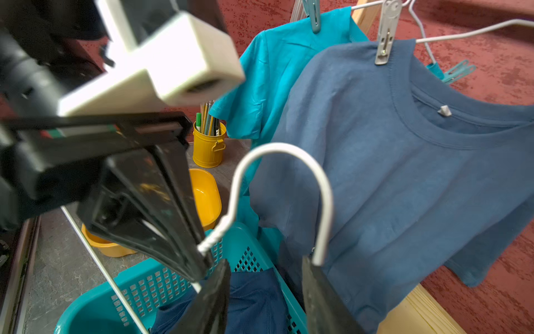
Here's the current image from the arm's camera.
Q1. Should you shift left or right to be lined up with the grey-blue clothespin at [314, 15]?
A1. Looks like right.

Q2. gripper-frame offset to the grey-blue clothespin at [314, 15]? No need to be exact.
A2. You'd move 7 cm to the right, 14 cm up and 26 cm forward.

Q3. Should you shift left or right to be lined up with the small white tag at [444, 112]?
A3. Looks like right.

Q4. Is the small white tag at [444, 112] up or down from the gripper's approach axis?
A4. In the gripper frame, pointing straight at the small white tag at [444, 112] requires the gripper to move up.

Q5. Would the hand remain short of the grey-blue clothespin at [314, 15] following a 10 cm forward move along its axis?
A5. yes

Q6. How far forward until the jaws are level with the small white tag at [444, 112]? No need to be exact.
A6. About 17 cm, forward only.

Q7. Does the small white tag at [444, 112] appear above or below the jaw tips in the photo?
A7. The small white tag at [444, 112] appears above the jaw tips in the photo.

